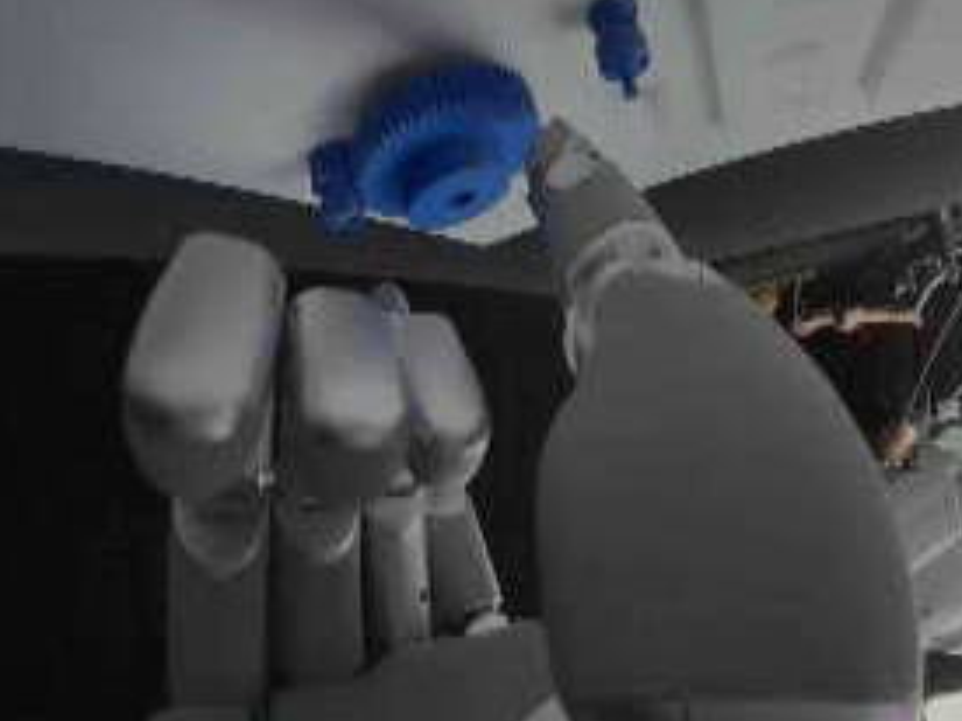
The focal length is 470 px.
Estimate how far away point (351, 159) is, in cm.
14.9
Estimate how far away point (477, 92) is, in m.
0.123
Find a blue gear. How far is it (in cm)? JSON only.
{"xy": [442, 148], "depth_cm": 13.3}
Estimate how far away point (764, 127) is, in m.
0.189
